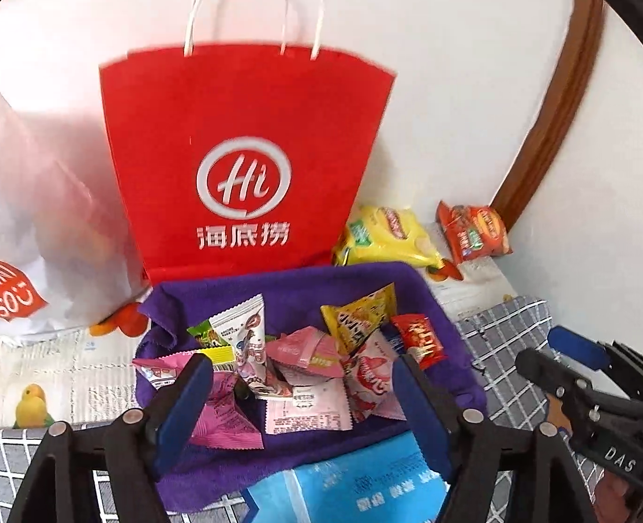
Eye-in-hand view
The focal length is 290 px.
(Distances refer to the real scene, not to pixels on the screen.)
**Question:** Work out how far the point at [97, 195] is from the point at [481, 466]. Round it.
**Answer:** 15 inches.

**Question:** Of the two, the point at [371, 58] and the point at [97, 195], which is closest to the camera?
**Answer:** The point at [97, 195].

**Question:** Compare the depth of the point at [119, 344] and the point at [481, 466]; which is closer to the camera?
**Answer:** The point at [481, 466].

